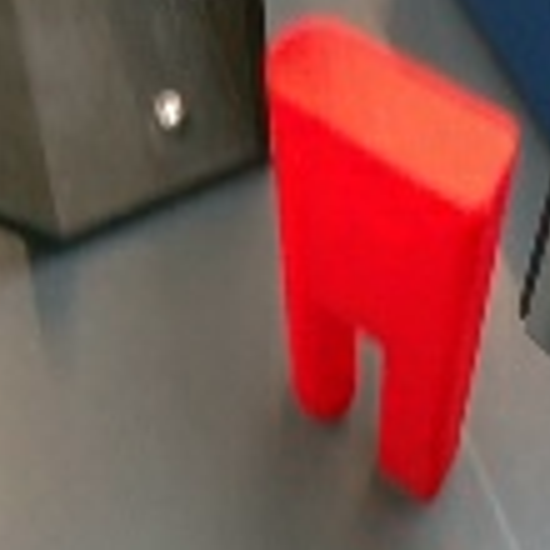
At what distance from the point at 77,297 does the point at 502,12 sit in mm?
169

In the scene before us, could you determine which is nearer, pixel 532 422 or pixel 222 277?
pixel 532 422

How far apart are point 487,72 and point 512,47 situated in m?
0.015

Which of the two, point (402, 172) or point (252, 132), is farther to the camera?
point (252, 132)

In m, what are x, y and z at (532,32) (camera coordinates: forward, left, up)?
(0.267, -0.091, 0.064)

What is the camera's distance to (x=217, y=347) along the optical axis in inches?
9.85

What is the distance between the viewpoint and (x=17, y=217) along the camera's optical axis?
254mm

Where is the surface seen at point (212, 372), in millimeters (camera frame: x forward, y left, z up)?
(246, 19, -23)

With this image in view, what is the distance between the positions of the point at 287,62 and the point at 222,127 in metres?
0.123

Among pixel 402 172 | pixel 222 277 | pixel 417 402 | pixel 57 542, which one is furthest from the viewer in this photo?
pixel 222 277

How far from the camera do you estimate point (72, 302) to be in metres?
0.262

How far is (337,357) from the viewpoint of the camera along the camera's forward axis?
0.707 feet

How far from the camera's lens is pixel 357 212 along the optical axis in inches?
6.41

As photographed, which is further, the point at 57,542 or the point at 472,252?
the point at 57,542

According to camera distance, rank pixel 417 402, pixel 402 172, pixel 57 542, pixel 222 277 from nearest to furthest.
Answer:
pixel 402 172 < pixel 417 402 < pixel 57 542 < pixel 222 277

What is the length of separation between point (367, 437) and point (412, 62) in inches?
4.79

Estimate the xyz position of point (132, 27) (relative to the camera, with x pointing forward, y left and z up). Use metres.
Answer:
(0.308, 0.055, 0.073)

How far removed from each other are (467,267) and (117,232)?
151 mm

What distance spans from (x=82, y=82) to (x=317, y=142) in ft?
0.534

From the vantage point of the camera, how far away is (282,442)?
0.766ft

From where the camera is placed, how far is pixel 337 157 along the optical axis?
0.157 m

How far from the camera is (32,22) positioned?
313 mm

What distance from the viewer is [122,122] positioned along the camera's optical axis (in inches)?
11.28
